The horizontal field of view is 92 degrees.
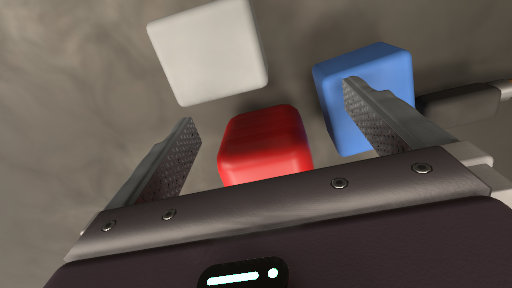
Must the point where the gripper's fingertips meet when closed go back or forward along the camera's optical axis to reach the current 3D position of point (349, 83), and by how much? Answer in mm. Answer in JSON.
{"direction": "back", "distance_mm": 26}

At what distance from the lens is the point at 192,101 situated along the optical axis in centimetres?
19.6

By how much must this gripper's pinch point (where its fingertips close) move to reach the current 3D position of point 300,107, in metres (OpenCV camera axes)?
(0.037, -0.014, 0.068)

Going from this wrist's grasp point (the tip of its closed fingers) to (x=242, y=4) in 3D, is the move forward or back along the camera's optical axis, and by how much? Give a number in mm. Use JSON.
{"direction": "back", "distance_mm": 22}

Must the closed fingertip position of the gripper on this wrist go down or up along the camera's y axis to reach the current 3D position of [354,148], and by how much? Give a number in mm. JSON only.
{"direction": "down", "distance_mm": 27}

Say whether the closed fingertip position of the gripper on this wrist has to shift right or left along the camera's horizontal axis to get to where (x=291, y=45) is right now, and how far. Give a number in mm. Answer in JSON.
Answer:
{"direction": "right", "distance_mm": 24}

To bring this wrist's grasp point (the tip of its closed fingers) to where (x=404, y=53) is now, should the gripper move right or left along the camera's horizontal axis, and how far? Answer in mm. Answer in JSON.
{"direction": "right", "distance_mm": 96}

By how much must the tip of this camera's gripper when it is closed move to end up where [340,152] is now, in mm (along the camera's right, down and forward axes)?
(65, 30, 31)

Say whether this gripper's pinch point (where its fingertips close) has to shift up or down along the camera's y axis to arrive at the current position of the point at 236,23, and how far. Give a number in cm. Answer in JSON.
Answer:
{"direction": "up", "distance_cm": 5.8}

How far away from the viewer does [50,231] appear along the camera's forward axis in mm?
357

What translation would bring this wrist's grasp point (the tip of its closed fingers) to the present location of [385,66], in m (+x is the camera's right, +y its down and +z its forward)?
(0.084, -0.032, -0.007)

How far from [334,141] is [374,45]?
86 millimetres

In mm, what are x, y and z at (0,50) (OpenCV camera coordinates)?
(-241, -88, 235)

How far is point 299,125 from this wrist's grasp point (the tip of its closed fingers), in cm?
3.3

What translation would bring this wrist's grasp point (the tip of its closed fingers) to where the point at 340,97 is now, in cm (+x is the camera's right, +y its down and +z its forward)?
(5.6, -1.3, 0.5)

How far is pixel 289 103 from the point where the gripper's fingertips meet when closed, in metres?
0.074

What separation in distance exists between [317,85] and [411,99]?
72 millimetres

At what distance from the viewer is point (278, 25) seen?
0.216 meters

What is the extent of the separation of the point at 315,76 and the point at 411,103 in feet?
0.250

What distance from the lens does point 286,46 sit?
0.225 m
